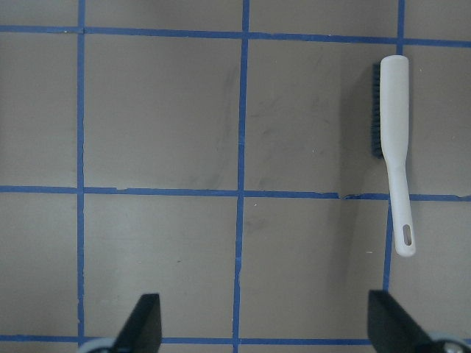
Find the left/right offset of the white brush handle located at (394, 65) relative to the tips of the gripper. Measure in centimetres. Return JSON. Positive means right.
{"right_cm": 21.1}

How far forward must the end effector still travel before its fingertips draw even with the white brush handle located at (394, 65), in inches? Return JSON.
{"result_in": 13.4}

